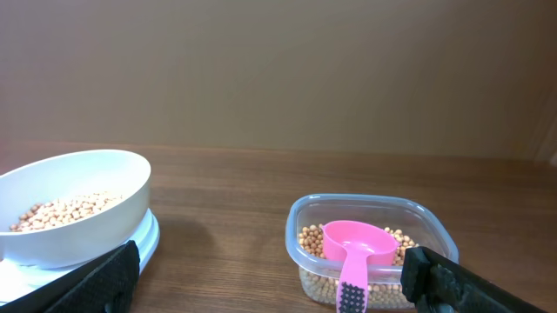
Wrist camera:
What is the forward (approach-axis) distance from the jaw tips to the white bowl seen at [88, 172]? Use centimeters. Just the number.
25.5
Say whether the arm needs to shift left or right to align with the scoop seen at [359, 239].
right
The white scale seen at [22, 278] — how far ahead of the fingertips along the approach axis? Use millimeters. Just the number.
121
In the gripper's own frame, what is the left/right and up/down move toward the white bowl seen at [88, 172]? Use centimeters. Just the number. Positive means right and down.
-25.1, 10.3
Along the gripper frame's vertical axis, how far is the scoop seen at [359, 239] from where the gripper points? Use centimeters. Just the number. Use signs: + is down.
14.5
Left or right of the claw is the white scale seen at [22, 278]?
left
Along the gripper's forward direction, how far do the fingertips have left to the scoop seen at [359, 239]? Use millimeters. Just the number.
177
